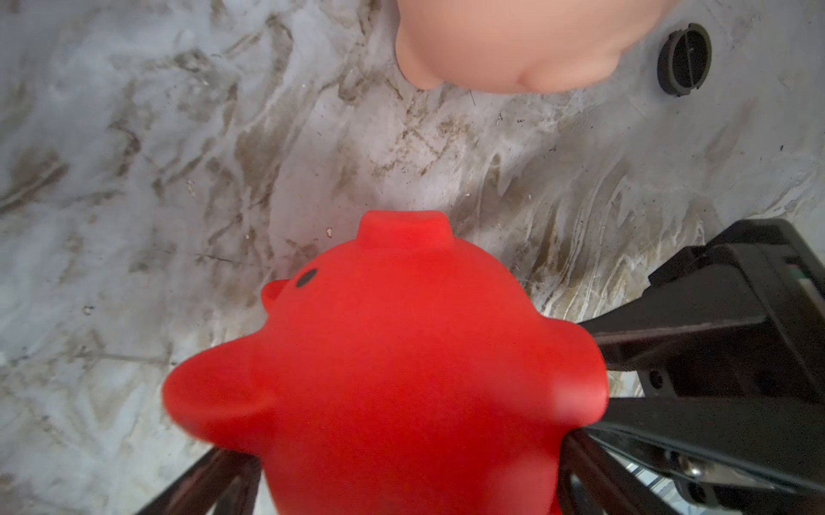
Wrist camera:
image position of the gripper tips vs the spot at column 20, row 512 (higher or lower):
higher
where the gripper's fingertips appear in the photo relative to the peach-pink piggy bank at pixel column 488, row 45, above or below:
below
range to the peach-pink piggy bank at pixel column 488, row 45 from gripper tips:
11 cm
